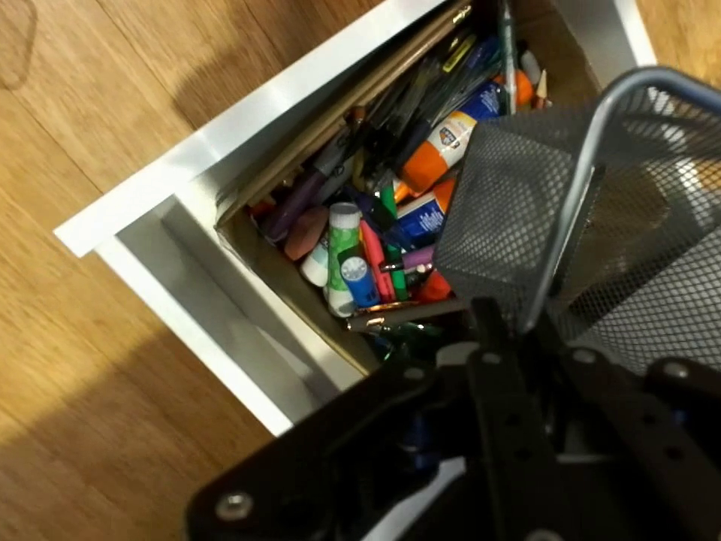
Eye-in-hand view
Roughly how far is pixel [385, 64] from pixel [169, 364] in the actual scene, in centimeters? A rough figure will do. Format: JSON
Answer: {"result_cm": 61}
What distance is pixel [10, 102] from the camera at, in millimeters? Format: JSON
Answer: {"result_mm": 657}
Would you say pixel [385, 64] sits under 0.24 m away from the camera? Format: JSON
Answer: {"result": false}
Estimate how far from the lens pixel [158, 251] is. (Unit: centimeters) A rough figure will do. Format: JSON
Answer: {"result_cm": 33}
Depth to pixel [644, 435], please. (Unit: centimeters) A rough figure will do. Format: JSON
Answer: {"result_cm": 9}
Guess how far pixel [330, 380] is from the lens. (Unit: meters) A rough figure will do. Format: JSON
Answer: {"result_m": 0.46}
